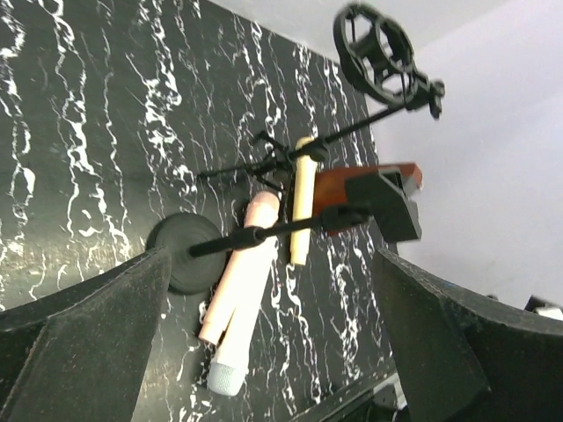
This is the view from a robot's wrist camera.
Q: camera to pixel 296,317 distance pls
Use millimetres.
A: 574
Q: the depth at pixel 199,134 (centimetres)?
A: 51.6
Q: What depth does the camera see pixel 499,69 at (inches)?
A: 28.9
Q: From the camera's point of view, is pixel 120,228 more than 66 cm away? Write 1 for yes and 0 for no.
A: 0
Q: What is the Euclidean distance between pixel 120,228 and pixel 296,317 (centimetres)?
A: 31.7
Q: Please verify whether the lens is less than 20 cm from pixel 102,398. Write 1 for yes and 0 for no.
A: 1
